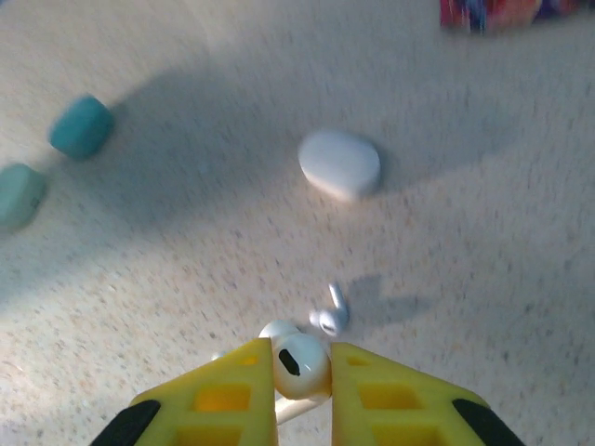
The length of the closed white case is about 6.3 centimetres.
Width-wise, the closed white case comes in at 4.5 centimetres.
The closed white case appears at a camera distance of 24.7 centimetres.
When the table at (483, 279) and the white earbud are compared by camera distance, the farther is the table.
